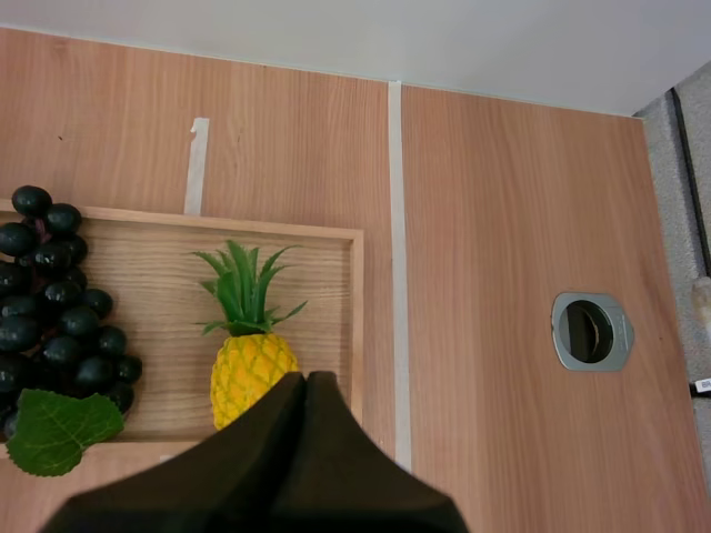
- depth at pixel column 248, row 88 (centimeters): 36
- depth of pixel column 109, row 426 (centimeters): 26
- est. distance pixel column 88, row 378 to pixel column 109, row 426 (centimeters): 3
